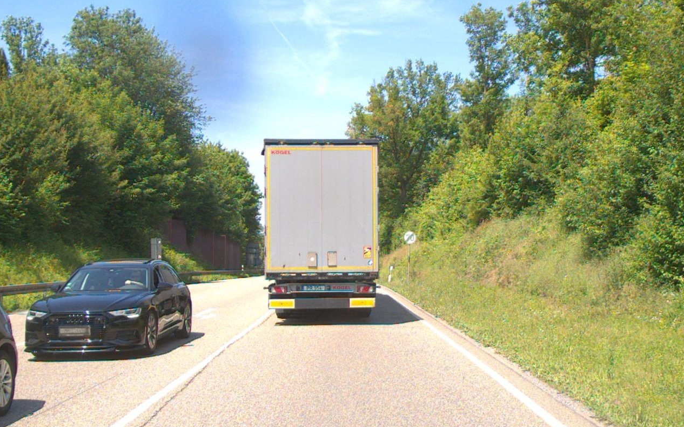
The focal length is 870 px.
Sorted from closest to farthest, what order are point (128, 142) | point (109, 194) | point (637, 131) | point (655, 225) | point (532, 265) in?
point (655, 225) < point (637, 131) < point (532, 265) < point (109, 194) < point (128, 142)

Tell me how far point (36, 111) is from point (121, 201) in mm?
15703

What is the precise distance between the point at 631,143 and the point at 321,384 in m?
13.8

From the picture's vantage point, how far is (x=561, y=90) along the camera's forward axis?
37.7 metres

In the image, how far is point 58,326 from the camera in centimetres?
1288

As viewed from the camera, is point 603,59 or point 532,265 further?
point 603,59

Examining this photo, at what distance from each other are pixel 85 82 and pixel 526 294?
51548 millimetres

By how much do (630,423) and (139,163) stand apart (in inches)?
2041

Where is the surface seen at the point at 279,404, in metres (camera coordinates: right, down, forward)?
(-0.63, 1.83, 8.70)

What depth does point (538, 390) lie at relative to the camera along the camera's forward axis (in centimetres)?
945

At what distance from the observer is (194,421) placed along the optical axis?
7841mm

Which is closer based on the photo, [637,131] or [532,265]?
[637,131]

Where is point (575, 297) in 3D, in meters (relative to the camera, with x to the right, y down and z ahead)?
(5.48, 1.88, 20.30)

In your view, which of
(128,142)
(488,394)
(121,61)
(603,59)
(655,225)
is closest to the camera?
(488,394)

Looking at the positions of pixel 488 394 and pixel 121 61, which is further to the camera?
pixel 121 61

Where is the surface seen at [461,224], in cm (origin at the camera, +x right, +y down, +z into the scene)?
(599, 53, 4354)

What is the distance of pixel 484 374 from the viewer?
1061 cm

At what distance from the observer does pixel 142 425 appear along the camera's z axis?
25.1ft

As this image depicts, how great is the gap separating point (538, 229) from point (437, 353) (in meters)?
13.4

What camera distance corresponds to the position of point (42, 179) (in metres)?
39.6

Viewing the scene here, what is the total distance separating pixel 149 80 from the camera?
75.9 metres

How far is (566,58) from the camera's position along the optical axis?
38609 millimetres

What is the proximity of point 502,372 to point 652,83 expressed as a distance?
49.0 feet
